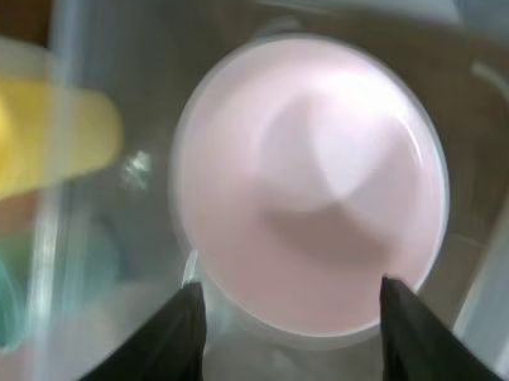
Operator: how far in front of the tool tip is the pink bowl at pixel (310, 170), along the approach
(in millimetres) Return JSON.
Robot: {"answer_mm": 115}
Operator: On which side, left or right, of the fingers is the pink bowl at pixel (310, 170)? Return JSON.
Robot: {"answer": "right"}
